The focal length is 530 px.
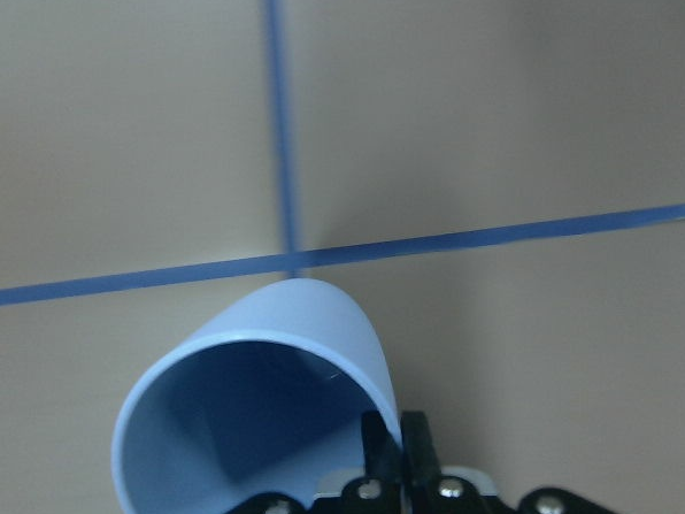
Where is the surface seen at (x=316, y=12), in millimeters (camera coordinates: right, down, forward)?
(-15, -138, 300)

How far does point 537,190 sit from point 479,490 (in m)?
0.221

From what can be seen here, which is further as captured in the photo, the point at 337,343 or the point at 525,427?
the point at 525,427

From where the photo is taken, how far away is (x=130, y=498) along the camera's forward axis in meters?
0.146

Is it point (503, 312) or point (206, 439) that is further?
point (503, 312)

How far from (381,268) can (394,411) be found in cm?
17.2

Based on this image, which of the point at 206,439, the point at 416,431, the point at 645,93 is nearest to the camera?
the point at 416,431

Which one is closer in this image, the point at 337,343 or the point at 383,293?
the point at 337,343

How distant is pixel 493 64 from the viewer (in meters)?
0.297

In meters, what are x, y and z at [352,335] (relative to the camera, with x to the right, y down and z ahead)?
(0.003, 0.026, 0.175)

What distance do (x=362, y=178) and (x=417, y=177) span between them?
1.25 inches

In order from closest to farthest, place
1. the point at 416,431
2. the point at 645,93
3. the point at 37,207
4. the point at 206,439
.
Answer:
1. the point at 416,431
2. the point at 206,439
3. the point at 645,93
4. the point at 37,207

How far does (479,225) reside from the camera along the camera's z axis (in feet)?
1.005

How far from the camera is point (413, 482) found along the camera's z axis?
0.123 meters

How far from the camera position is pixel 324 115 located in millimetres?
306

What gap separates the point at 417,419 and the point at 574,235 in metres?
0.197

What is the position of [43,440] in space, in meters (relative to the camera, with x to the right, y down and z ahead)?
(-0.183, 0.113, 0.329)

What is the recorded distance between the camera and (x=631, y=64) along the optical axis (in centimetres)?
29.3

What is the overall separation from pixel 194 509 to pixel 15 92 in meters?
0.276

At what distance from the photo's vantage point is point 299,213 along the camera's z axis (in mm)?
312

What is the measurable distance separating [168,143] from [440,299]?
184mm

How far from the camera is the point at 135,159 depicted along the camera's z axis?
31.7 centimetres

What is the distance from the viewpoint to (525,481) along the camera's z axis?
0.313m
